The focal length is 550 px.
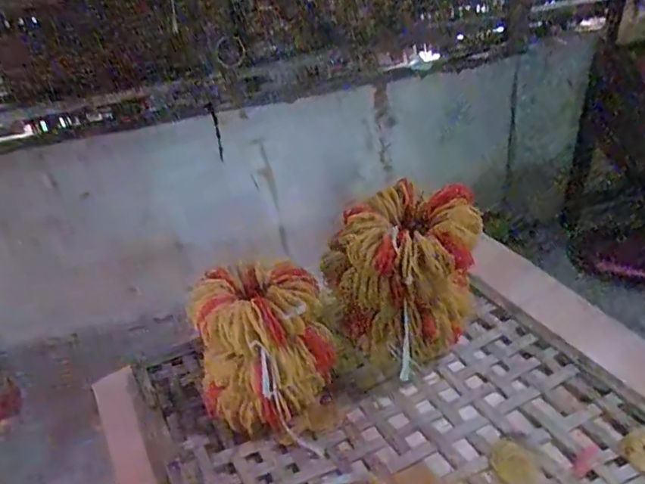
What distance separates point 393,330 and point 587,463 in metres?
0.289

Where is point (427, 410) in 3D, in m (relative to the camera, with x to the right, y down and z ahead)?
(0.148, 0.238, 0.770)

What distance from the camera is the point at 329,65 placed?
1479 millimetres

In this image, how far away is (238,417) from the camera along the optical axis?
0.741 meters

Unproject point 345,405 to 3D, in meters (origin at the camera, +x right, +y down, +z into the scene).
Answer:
(0.033, 0.236, 0.783)

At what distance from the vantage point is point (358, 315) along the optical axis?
76.8 cm

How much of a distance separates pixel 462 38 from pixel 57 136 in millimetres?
1177

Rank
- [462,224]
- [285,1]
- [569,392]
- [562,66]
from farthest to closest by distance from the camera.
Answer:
[562,66] → [285,1] → [569,392] → [462,224]

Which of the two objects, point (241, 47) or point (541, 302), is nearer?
point (541, 302)

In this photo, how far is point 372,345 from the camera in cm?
80.7

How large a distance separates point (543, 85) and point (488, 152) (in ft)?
0.902

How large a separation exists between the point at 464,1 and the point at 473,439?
1.316 metres

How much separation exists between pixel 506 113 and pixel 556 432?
135.9 cm

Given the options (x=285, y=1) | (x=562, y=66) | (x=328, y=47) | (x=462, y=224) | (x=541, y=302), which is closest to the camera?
(x=462, y=224)

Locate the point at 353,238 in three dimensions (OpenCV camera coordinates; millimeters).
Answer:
(40, -4, 706)

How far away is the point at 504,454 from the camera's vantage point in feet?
2.295

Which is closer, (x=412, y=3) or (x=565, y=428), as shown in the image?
(x=565, y=428)

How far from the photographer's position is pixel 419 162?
1.843 m

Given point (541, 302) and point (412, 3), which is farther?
point (412, 3)

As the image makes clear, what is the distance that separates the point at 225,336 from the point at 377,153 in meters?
1.168

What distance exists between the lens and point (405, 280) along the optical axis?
700 millimetres

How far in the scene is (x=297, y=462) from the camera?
72.0cm

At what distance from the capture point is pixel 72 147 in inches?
55.85
